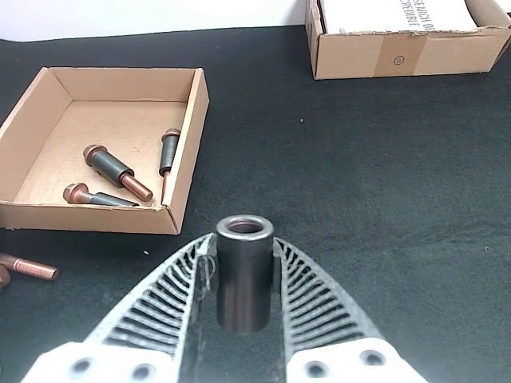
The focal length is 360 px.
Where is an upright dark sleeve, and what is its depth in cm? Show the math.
Pixel: (243, 276)
Opposite edges: (244, 215), (244, 333)
Apparent size = 333 - 215 = 118 px
Real size ≈ 4.1 cm
Depth = focal length × real size / apparent size = 360 × 4.1 / 118 = 12.5 cm
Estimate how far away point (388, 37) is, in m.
0.33
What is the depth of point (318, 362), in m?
0.07
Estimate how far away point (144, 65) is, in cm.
41.3
